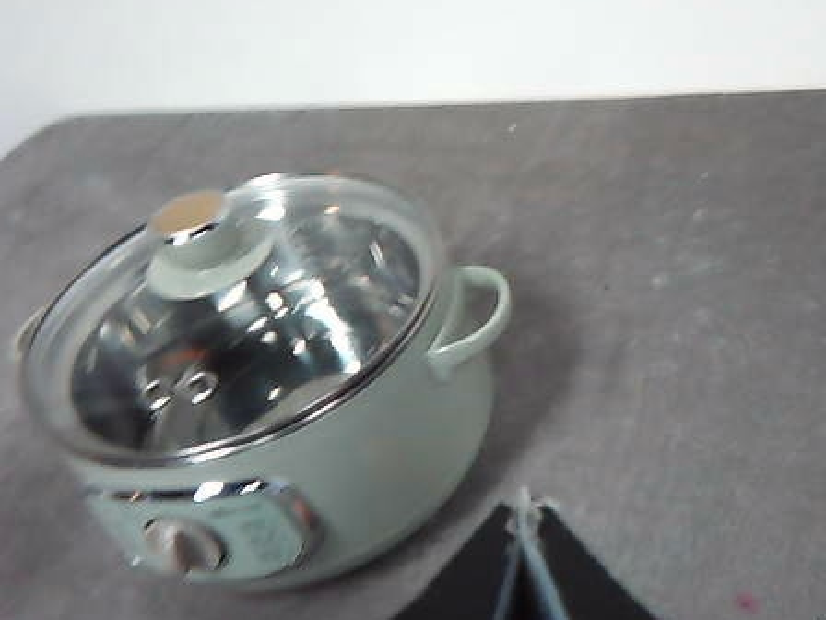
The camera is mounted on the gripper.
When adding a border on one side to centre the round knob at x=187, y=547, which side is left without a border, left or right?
Right

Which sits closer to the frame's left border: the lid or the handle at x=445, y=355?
The lid

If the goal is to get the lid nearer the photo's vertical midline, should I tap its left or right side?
Left

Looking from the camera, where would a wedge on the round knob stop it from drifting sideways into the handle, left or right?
Right

